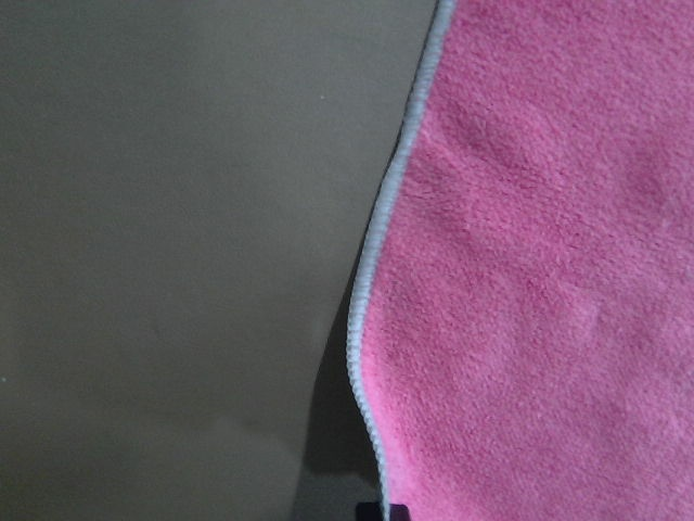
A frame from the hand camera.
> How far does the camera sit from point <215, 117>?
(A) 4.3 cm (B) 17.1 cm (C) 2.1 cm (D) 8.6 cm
B
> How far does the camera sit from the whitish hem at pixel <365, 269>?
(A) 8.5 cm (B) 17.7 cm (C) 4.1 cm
B
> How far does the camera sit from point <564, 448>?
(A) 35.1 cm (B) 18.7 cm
B
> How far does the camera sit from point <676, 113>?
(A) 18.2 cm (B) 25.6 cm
A
